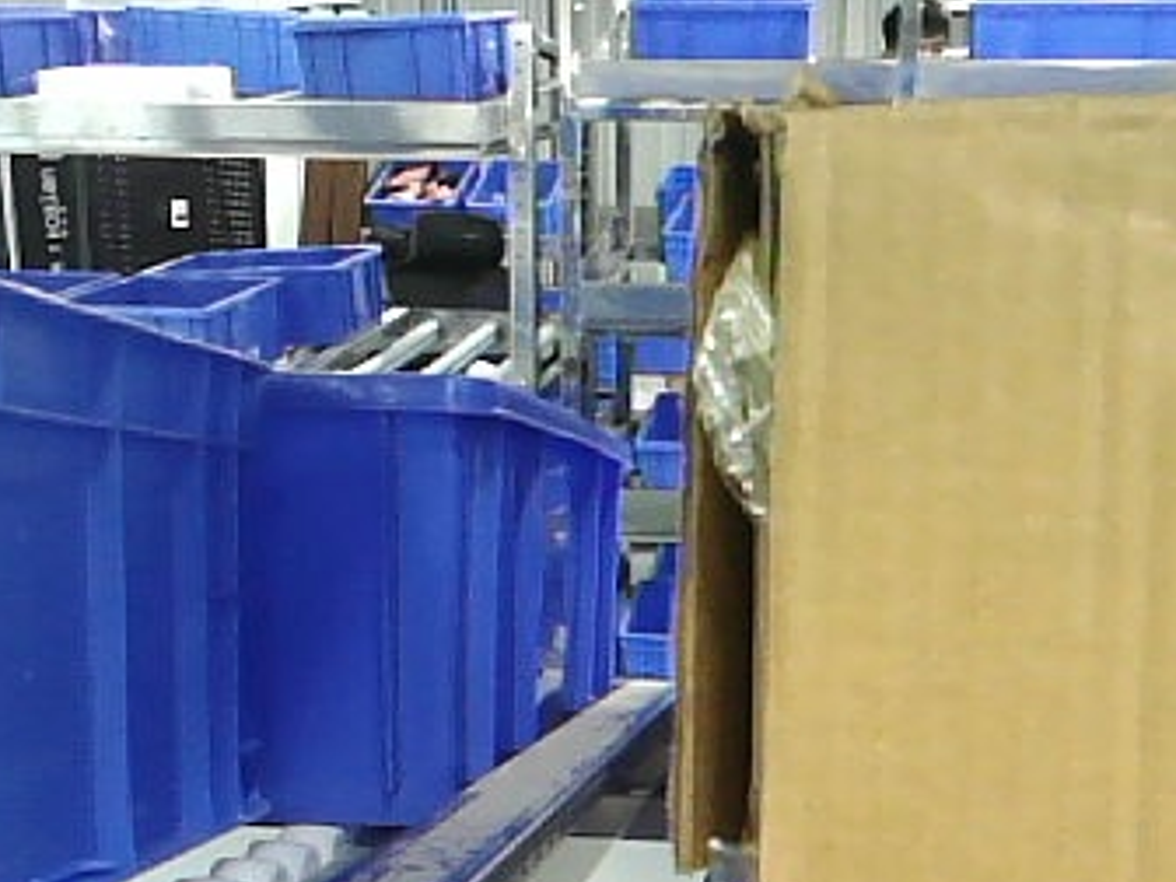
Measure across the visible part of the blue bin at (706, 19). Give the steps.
Physical span ≈ 24.5 cm
Opposite edges: (631, 19), (810, 19)
Apparent span = 810 - 631 = 179 px
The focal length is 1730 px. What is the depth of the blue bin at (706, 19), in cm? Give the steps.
Depth = focal length * physical span / apparent span = 1730 * 24.5 / 179 = 236.8 cm
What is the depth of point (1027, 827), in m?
0.302
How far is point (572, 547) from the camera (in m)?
0.850
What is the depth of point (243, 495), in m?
0.612
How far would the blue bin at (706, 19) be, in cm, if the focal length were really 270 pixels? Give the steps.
Depth = focal length * physical span / apparent span = 270 * 24.5 / 179 = 37.0 cm
